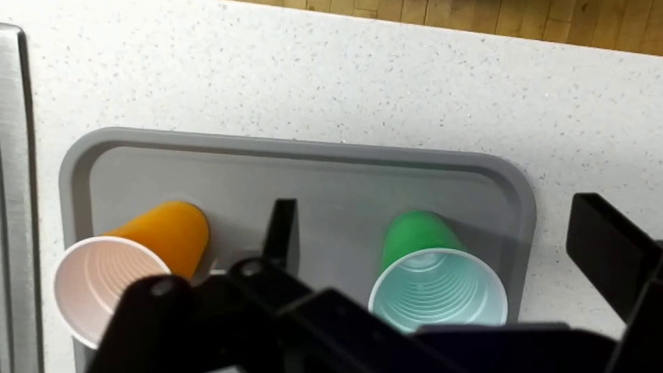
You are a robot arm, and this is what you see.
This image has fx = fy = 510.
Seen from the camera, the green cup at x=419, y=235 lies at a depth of 385 millimetres.
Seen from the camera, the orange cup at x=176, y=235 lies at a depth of 405 millimetres.
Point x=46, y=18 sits 422 millimetres from the camera.
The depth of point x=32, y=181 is 465 millimetres.
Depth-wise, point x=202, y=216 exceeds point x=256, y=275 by 351 millimetres.
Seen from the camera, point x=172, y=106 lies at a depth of 440 millimetres.
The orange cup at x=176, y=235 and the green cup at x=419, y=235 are 191 millimetres apart.
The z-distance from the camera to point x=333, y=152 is 439 millimetres.
